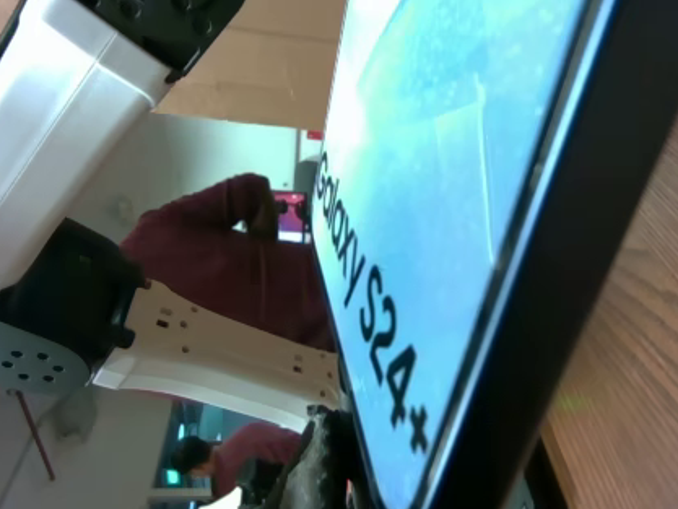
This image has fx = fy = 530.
What's the z-distance of the surface at column 143, row 356 from the camera, in metres?
=> About 0.338 meters
From this vantage point, how far off is the surface at column 57, row 501, in metres?
=> About 3.339 meters
depth of the surface at column 99, row 57
(Unit: metres)
=> About 0.205 meters
distance the surface at column 80, row 226 and the surface at column 57, row 501
(Unit: metres)
=> About 3.691 meters
From the camera's point of view, is the surface at column 80, row 226 more than 0.2 meters away? Yes or no?
=> Yes
In terms of distance to the camera, which is greater: the surface at column 80, row 290 or the surface at column 78, row 163?
=> The surface at column 80, row 290
How far do you reckon the surface at column 182, row 70 is from the surface at column 80, row 290, in metres?
=> About 0.181 meters
Any idea how far the surface at column 78, row 163 is from the surface at column 143, row 356, in metres?
=> About 0.142 meters
